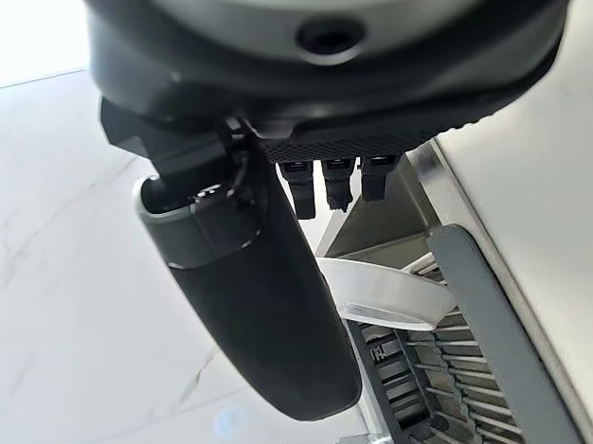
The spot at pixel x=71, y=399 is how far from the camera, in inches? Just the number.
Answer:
20.3
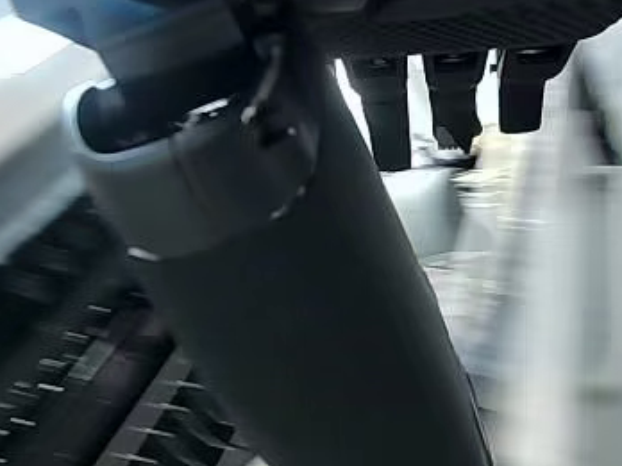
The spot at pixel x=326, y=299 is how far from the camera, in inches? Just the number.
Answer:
3.0
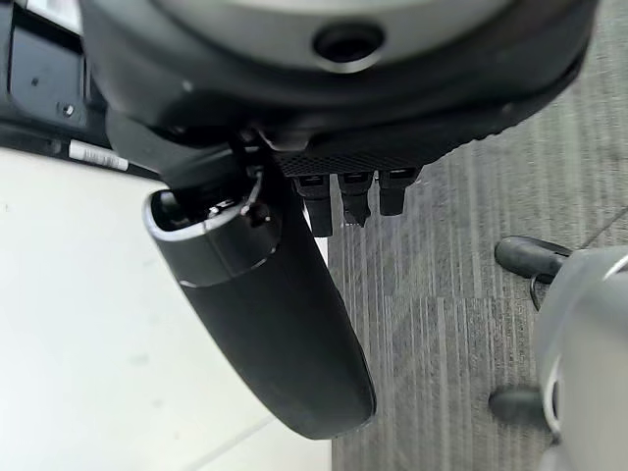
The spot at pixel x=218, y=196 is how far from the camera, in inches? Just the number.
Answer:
2.6
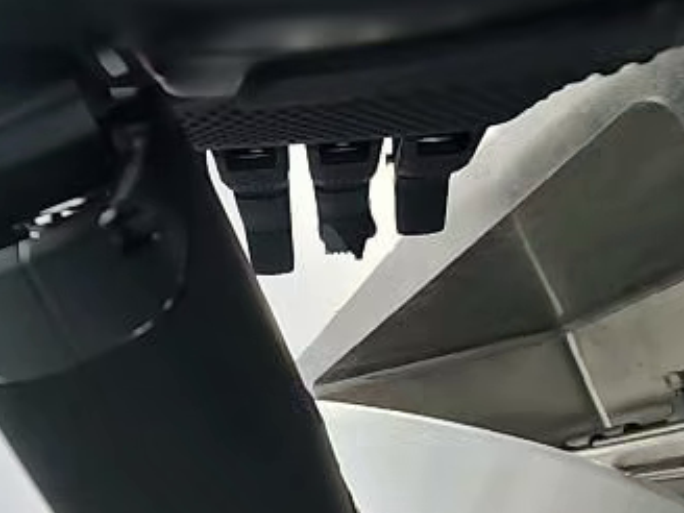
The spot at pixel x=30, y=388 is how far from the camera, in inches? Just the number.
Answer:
2.5
